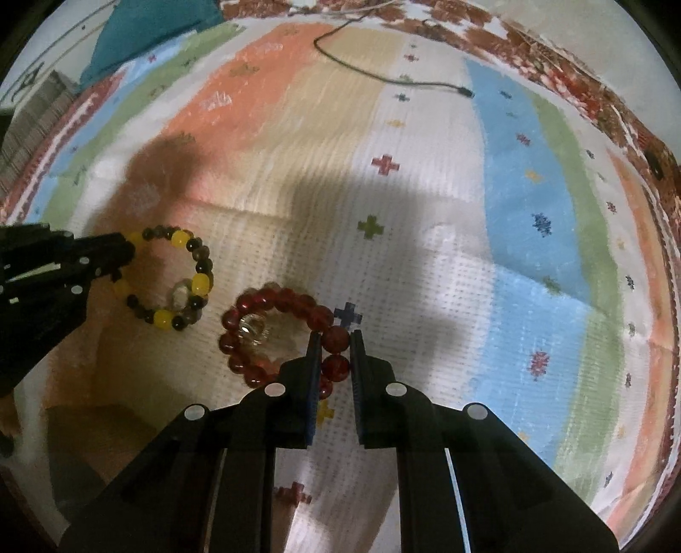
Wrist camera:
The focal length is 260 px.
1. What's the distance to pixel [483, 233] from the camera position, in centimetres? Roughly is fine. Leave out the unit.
16
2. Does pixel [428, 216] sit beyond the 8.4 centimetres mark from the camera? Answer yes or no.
yes
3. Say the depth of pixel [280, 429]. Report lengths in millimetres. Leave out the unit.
65
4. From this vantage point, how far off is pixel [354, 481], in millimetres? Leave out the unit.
113
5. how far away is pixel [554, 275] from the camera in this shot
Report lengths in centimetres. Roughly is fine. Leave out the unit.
15
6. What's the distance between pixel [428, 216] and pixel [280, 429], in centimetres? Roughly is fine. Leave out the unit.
15
